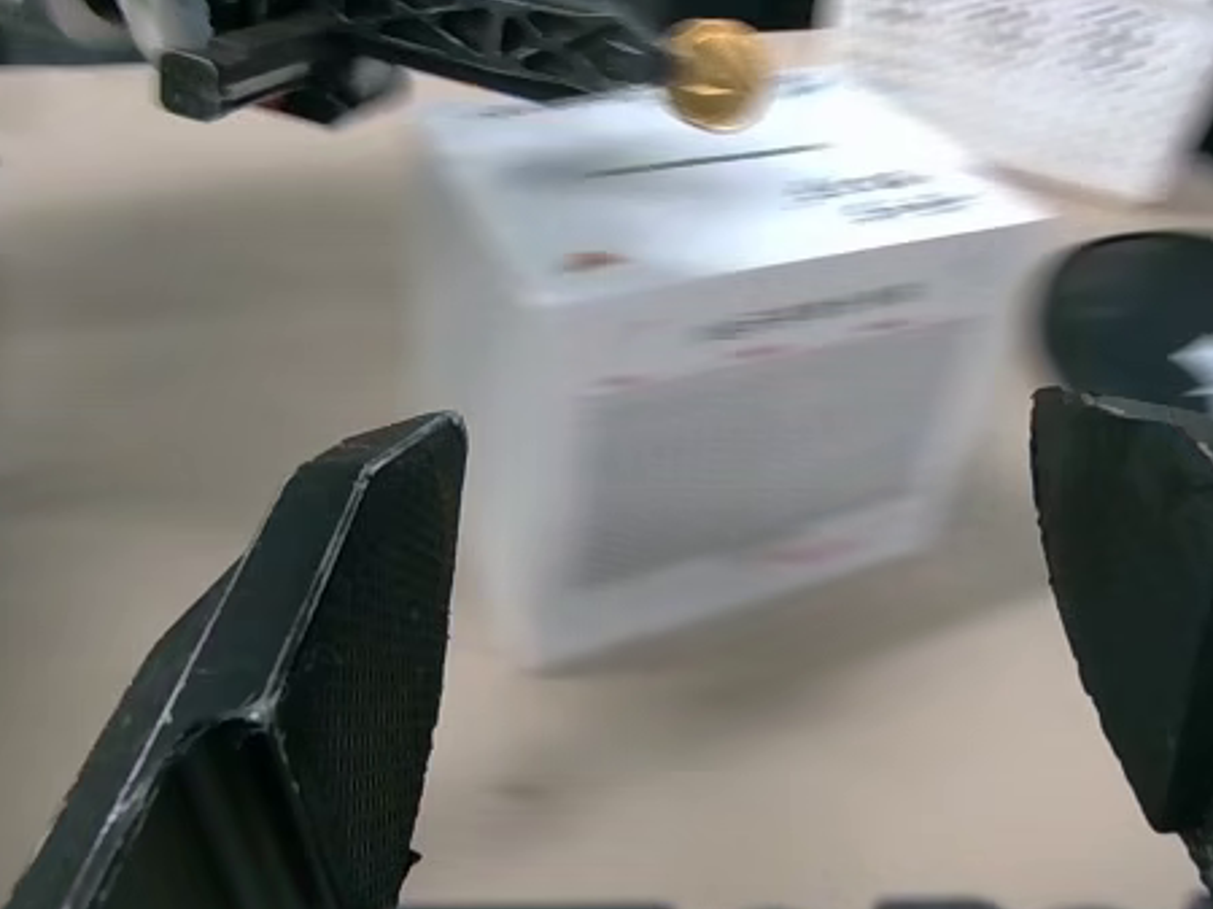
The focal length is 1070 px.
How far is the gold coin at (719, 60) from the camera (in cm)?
27.2
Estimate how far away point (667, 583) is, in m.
0.337
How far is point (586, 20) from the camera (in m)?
0.237
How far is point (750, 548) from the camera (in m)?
0.344
